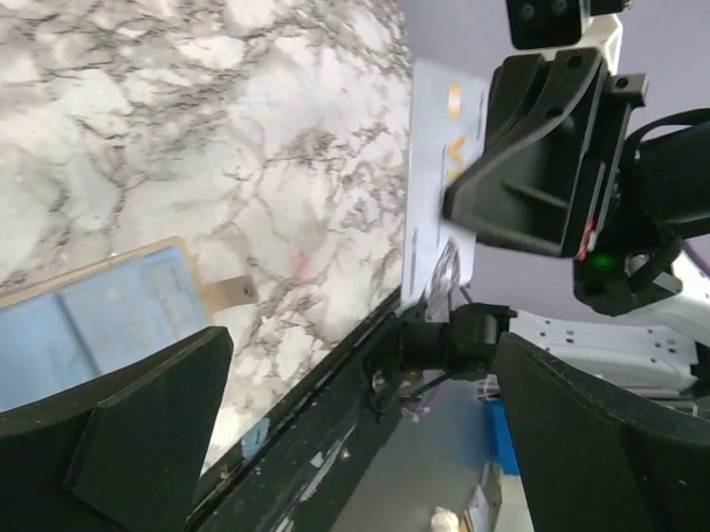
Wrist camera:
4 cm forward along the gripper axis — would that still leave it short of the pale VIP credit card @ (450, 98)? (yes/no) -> yes
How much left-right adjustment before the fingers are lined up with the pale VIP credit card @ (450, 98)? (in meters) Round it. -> right 0.03 m
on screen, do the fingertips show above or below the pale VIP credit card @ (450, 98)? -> below
